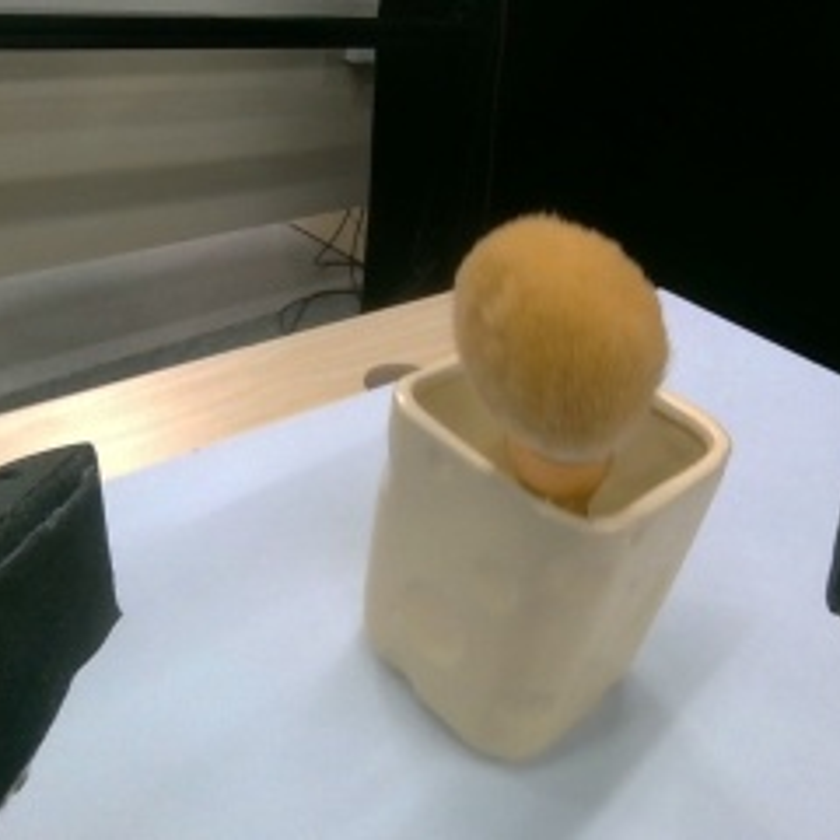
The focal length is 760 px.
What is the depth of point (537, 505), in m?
0.186
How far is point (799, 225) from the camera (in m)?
0.781
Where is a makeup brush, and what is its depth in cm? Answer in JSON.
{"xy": [558, 327], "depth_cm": 13.3}
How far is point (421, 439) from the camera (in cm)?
20.9
